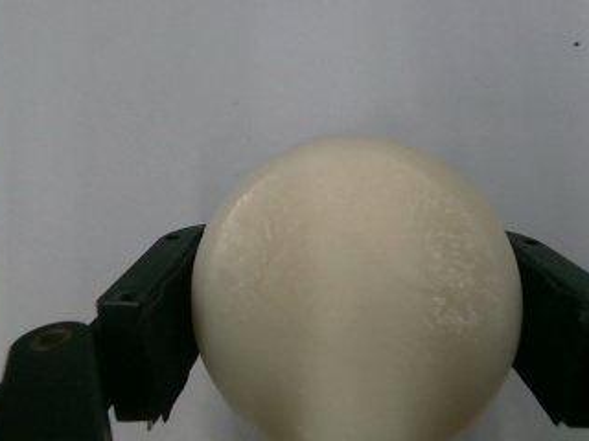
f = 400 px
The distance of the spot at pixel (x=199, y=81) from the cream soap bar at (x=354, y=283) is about 8.1 centimeters.
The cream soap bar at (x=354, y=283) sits 6.7 centimeters from the camera.
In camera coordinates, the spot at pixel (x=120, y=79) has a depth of 11.9 centimeters.
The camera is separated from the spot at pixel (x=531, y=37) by 11.2 centimeters.
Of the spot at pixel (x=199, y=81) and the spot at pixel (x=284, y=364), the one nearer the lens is the spot at pixel (x=284, y=364).
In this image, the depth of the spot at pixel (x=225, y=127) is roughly 11.5 centimeters.
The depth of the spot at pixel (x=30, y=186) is 11.7 centimeters.
